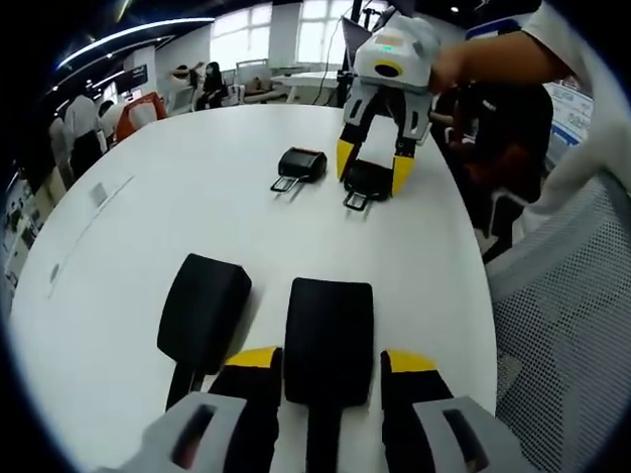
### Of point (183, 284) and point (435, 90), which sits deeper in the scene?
Point (435, 90), by depth.

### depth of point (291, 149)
Looks like 25.3 cm.

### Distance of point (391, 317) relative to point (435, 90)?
It's about 24.2 cm.

